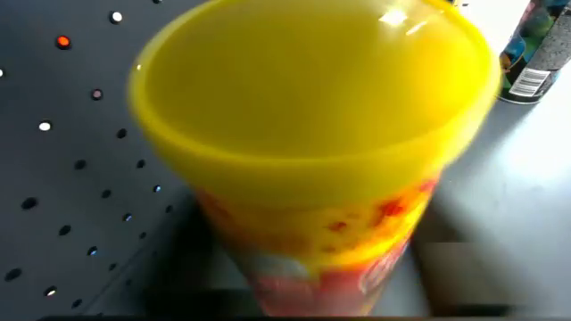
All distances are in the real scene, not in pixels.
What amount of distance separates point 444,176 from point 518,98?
0.171 meters

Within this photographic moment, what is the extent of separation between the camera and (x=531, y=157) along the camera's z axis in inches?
11.90

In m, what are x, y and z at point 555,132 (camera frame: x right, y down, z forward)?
(0.299, -0.036, 0.323)

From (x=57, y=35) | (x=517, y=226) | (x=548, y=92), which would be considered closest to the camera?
(x=57, y=35)

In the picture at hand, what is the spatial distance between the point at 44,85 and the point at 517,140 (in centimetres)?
40.9

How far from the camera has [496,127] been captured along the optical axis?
33.6 centimetres

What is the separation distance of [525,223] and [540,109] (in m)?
0.181

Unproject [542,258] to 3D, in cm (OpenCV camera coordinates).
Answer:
(20.4, 7.4, 23.3)

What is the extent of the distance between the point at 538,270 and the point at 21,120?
34.0cm

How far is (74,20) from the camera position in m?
0.130

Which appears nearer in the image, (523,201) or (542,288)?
(542,288)

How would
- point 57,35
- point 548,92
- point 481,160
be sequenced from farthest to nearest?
point 548,92 → point 481,160 → point 57,35

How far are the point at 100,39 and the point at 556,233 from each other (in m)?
0.354

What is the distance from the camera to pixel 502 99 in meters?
0.367

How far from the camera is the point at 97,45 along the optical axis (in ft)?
0.454

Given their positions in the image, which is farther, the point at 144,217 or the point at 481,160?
the point at 481,160

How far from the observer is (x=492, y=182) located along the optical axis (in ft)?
0.937

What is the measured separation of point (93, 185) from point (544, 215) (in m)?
0.350

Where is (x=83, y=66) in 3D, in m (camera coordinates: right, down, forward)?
(-0.095, -0.046, 0.136)

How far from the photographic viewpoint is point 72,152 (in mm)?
145

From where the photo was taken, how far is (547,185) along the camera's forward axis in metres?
0.278

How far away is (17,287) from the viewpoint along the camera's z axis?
0.146 metres

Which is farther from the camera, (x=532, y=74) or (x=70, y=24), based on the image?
(x=532, y=74)
